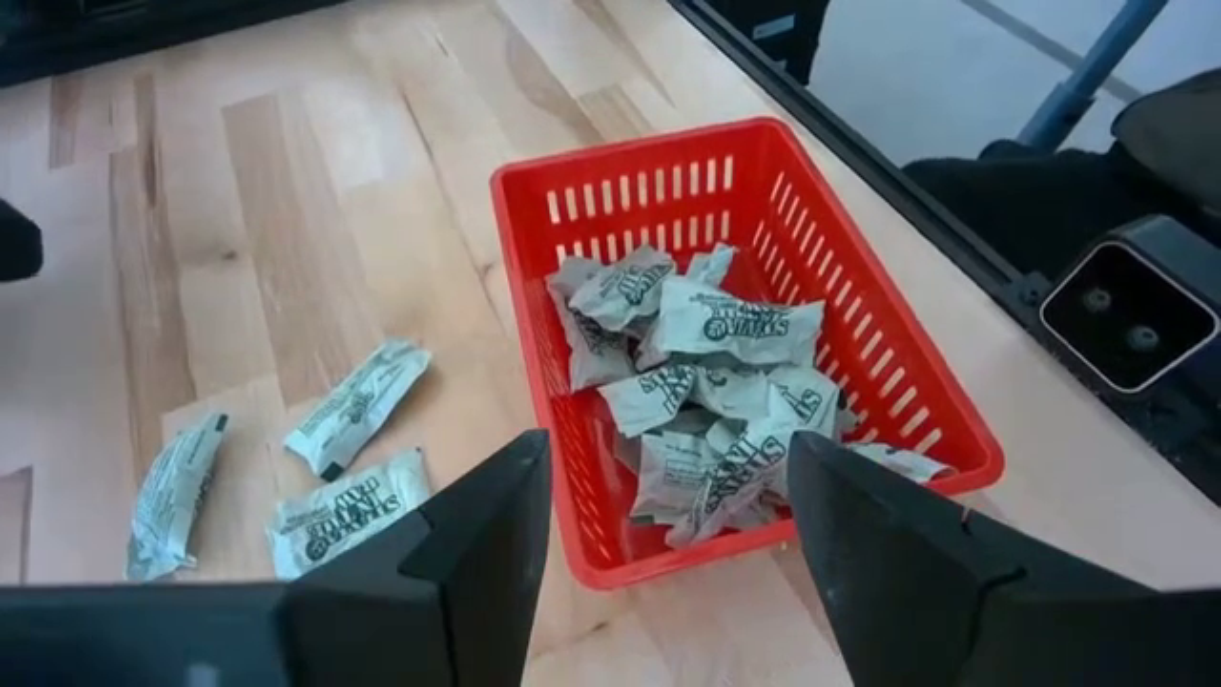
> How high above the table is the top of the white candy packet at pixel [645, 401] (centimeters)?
3.4
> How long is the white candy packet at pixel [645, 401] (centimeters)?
2.7
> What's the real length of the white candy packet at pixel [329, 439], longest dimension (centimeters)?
5.7
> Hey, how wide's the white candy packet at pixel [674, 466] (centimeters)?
1.8
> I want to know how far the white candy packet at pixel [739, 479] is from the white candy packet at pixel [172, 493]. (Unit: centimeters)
18.6
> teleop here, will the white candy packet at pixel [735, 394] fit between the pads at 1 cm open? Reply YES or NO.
NO
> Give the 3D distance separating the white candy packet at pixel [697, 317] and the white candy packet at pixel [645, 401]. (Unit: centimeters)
3.6
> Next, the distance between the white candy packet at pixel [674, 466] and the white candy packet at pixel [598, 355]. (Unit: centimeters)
6.1
